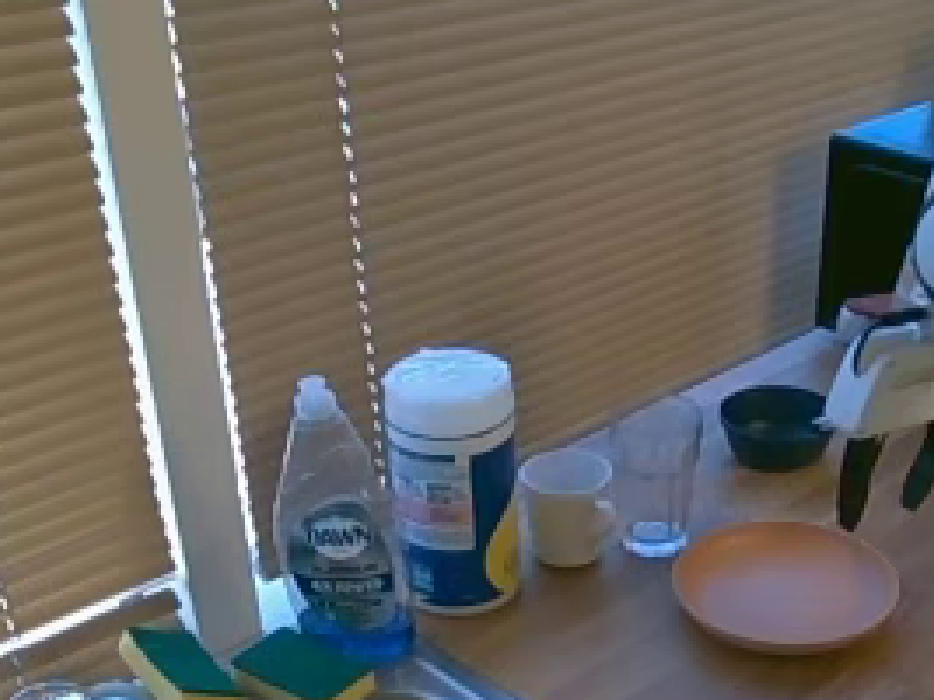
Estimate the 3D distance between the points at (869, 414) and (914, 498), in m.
0.17
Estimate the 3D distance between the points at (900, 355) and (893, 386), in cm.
2.8
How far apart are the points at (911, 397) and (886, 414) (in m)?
0.03
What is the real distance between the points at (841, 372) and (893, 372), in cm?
3.8
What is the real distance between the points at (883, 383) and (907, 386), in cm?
3.5
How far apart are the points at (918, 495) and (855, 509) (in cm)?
9.1
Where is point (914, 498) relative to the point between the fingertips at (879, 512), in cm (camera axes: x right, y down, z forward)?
3.4, -1.2, 1.9
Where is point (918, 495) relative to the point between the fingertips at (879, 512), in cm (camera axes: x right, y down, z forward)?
3.6, -1.5, 1.5
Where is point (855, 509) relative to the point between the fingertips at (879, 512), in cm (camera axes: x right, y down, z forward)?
-3.0, -0.3, -4.6
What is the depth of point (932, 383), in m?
1.09
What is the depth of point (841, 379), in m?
1.05
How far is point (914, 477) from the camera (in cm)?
118.5
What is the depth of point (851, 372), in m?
1.04
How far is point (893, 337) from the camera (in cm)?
104.4
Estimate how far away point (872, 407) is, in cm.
104.7
